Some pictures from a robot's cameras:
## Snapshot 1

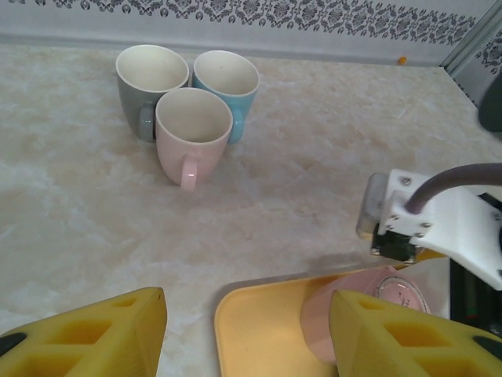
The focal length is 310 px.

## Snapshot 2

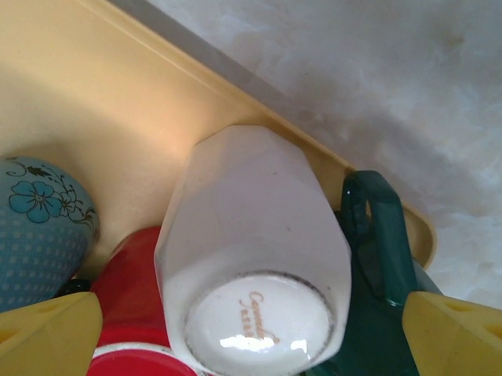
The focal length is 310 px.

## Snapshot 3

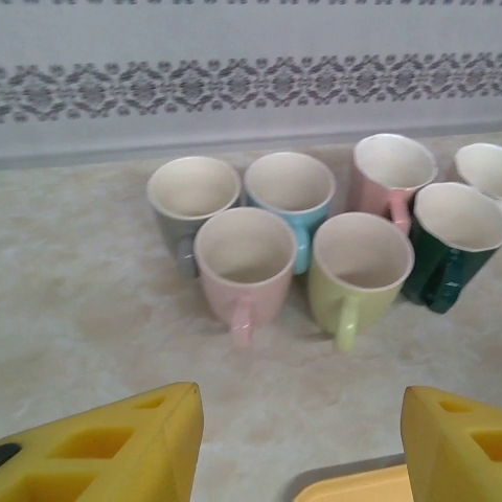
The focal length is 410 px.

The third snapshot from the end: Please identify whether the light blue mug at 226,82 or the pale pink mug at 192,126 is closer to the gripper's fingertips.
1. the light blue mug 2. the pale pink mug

2

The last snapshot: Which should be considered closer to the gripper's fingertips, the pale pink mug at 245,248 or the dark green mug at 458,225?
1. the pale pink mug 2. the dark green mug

1

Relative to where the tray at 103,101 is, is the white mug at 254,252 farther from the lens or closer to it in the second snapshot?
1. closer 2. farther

1

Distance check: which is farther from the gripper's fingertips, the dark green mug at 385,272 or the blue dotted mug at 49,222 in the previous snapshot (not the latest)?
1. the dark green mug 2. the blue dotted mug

2

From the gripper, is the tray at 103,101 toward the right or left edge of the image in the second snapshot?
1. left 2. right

1

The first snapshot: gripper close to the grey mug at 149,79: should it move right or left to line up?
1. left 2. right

1

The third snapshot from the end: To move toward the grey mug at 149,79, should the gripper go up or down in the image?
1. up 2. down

1

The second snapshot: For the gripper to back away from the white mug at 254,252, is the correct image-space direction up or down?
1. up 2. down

2

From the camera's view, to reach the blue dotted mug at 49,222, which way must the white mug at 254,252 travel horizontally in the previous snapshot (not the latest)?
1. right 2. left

2

